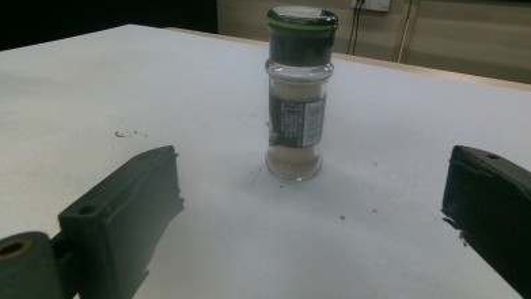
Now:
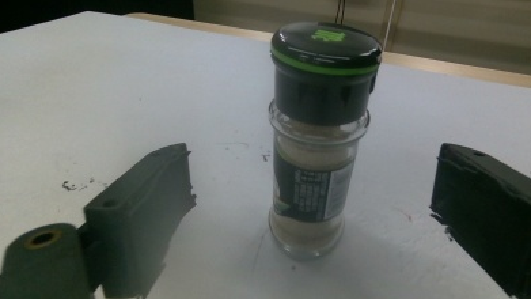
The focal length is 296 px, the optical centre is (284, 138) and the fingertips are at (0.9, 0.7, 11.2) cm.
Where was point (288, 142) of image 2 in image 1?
[277, 81]
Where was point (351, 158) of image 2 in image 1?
[322, 96]
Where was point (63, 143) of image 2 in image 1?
[114, 109]
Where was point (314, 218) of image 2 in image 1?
[295, 143]
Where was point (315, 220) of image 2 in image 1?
[296, 146]
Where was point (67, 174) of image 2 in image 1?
[117, 128]
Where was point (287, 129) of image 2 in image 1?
[277, 73]
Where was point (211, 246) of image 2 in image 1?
[221, 172]
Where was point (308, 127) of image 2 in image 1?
[290, 69]
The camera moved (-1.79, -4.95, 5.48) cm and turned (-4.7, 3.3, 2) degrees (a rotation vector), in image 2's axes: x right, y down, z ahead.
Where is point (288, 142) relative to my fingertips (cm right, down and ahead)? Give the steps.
Match in image 1: (277, 81)
Lens distortion: small
Without the rotation = (277, 81) rotated by (4.7, -3.3, -2) degrees = (257, 56)
Disparity in y = 56 - 142 = -86 px
Pixels from centre = 56 - 138 = -82 px
Depth = (focal length * move down - pixels from centre * move ahead) / disparity = (296 * (-4.95) - (-82) * 5.48) / (-86) = (-1465.2 - (-449.36)) / (-86) = -1015.84 / (-86) = 11.8 cm
Right of the camera = (x - centre x) * depth / focal length = (288 - 284) * 11.8 / 296 = 0.2 cm
Down from the camera = (y - centre y) * depth / focal length = (142 - 138) * 11.8 / 296 = 0.2 cm
From the fingertips = (right, down, depth) - fingertips = (0.2, 0.2, 11.8) - (0.9, 0.7, 11.2) = (-0.7, -0.5, 0.6) cm
Would closing now pinch that exact spot? maybe
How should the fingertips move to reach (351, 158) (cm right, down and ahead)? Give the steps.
Match in image 1: (322, 96)
Lens distortion: small
Without the rotation = (322, 96) rotated by (4.7, -3.3, -2) degrees = (303, 70)
Disparity in y = 70 - 158 = -88 px
Pixels from centre = 70 - 138 = -68 px
Depth = (focal length * move down - pixels from centre * move ahead) / disparity = (296 * (-4.95) - (-68) * 5.48) / (-88) = (-1465.2 - (-372.64)) / (-88) = -1092.56 / (-88) = 12.4 cm
Right of the camera = (x - centre x) * depth / focal length = (351 - 284) * 12.4 / 296 = 2.8 cm
Down from the camera = (y - centre y) * depth / focal length = (158 - 138) * 12.4 / 296 = 0.8 cm
From the fingertips = (right, down, depth) - fingertips = (2.8, 0.8, 12.4) - (0.9, 0.7, 11.2) = (1.9, 0.1, 1.2) cm
Would closing now pinch that exact spot? maybe
